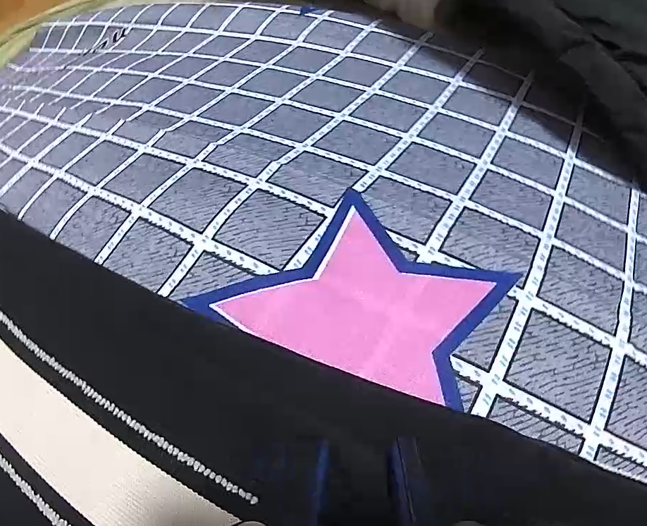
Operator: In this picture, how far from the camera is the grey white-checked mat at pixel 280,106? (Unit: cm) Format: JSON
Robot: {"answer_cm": 25.2}
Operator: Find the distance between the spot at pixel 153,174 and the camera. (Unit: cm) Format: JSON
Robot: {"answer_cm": 21.3}
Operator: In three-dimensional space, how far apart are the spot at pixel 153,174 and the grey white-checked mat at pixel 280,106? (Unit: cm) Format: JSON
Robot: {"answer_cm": 8.7}
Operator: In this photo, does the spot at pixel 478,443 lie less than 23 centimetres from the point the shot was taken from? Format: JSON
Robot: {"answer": true}
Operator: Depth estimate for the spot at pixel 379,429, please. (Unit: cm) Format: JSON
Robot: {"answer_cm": 11.9}
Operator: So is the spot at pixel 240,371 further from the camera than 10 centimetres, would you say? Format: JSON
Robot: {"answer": true}
